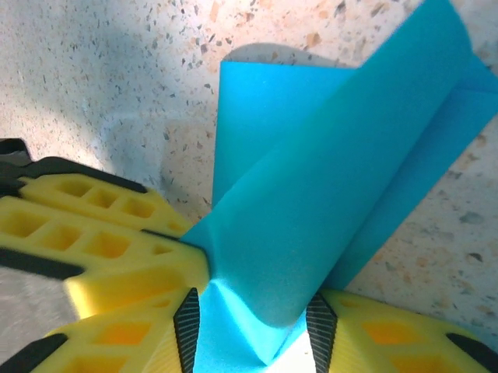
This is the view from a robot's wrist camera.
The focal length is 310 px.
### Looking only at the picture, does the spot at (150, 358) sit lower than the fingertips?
Yes.

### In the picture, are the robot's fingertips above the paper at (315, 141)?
No.

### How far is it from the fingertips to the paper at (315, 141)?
5.3 centimetres in a straight line.

